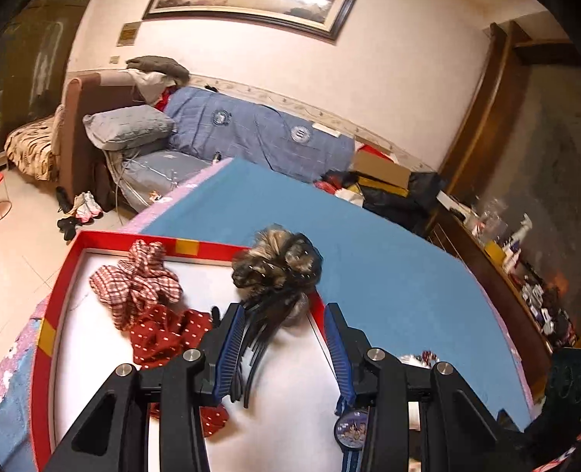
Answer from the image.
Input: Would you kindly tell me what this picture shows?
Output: It shows a black gripper over a red-edged white board or tray of bunched fabric accessories on a blue table in a cluttered living space.
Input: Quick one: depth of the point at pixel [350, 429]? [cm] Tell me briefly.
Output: Looks like 14.2 cm.
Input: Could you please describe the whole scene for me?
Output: A black gripper reaches over a blue table, where a white board or tray with a red and yellow border holds several bunched fabric items that look like scrunchies. Behind the table there is seating with a grey cushion and blue fabric draped over it, and a framed picture hangs on the pale wall. On the right, a wooden surface is cluttered with assorted small items.
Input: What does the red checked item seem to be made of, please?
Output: It seems to be made of fabric.
